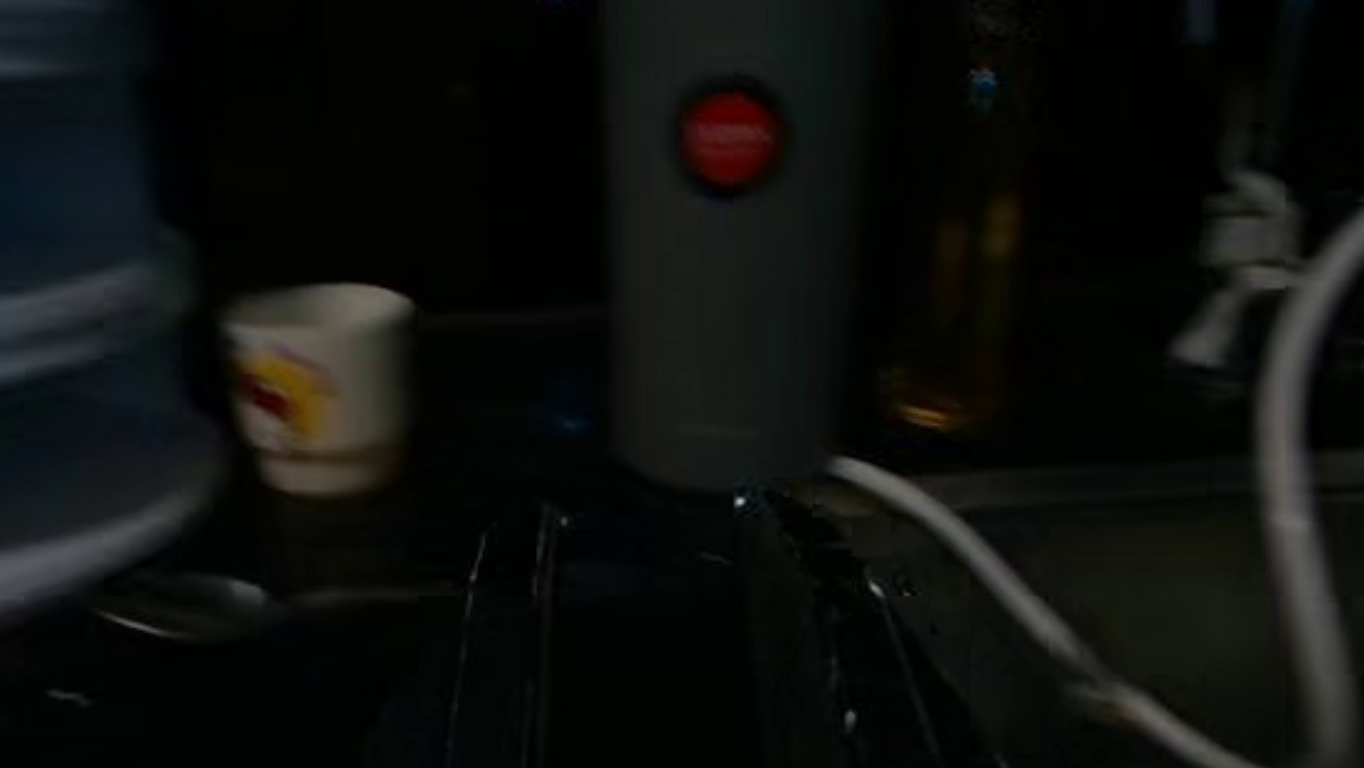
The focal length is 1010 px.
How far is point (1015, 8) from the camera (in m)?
0.473
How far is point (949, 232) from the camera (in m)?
0.503
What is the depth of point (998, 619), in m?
0.497
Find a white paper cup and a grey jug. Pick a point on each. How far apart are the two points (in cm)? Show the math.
White paper cup: pixel (318, 382), depth ~ 44.8 cm
Grey jug: pixel (737, 178), depth ~ 41.6 cm
Gap across the image ~ 19.9 cm
Depth gap = 44.8 - 41.6 = 3.2 cm
Straight-line distance = sqrt(gap across the image**2 + depth gap**2) = sqrt(19.9**2 + 3.2**2) = 20.2 cm
